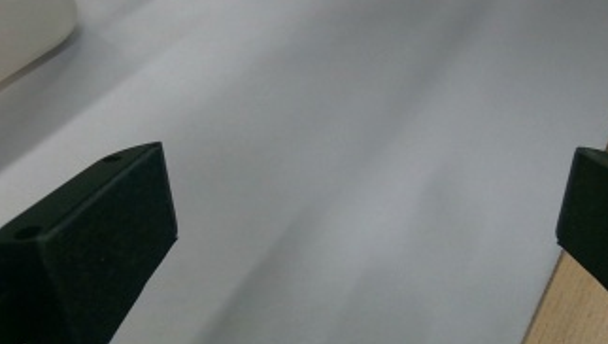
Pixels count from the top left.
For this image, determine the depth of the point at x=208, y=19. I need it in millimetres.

The depth is 203 millimetres.

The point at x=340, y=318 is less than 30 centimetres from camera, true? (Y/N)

Y

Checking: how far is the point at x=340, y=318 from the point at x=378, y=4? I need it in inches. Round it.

6 inches

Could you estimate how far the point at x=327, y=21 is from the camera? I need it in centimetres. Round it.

The point at x=327, y=21 sits about 20 centimetres away.

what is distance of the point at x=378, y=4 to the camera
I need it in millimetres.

The point at x=378, y=4 sits about 205 millimetres away.

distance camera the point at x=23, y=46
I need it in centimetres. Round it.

Roughly 17 centimetres from the viewpoint.

